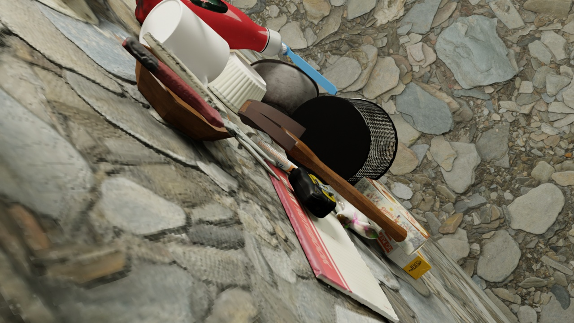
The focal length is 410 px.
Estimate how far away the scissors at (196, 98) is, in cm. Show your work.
Edges: (153, 47), (279, 179)
True size parallel to the image plane ≈ 17.7 cm
Apparent size = √((279 − 153)² + (179 − 47)²) = 182 px
Distance from the camera = focal length × true size ÷ apparent size = 410 × 17.7 ÷ 182 = 39.9 cm
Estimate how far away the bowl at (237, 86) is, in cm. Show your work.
Edges: (226, 63), (262, 99)
True size parallel to the image plane ≈ 8.3 cm
Apparent size = √((262 − 226)² + (99 − 63)²) = 51 px
Distance from the camera = focal length × true size ÷ apparent size = 410 × 8.3 ÷ 51 = 66.7 cm
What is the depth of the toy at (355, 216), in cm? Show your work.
Edges: (336, 203), (378, 236)
True size parallel to the image plane ≈ 8.9 cm
Apparent size = √((378 − 336)² + (236 − 203)²) = 53 px
Distance from the camera = focal length × true size ÷ apparent size = 410 × 8.9 ÷ 53 = 68.8 cm
